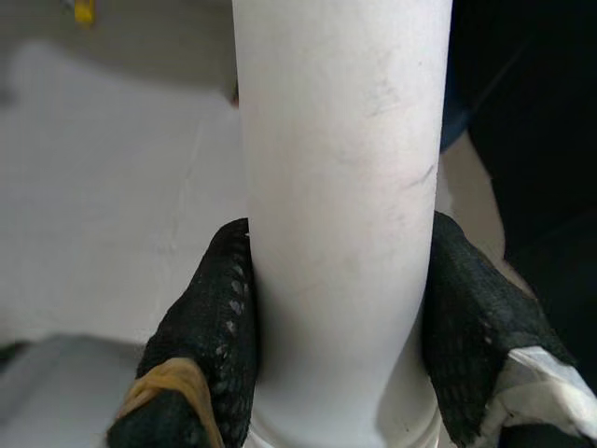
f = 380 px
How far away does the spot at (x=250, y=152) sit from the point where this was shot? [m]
0.065 m
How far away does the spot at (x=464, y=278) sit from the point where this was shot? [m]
0.062 m
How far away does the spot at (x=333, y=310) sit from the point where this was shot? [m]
0.065 m
